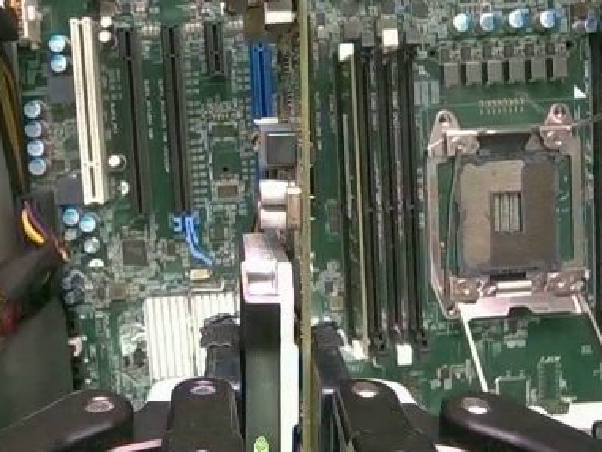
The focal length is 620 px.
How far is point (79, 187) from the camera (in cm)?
29.7
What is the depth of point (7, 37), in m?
0.244
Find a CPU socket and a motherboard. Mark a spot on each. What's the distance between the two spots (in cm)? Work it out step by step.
CPU socket: at (506, 195), depth ≈ 30.1 cm
Motherboard: at (498, 239), depth ≈ 30.2 cm
Offset in the image plane ≈ 2.2 cm
Depth offset = 30.2 - 30.1 = 0.1 cm
Straight-line distance = √(offset in the image plane² + depth offset²) = √(2.2² + 0.1²) = 2.2 cm
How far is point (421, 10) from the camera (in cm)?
29.5
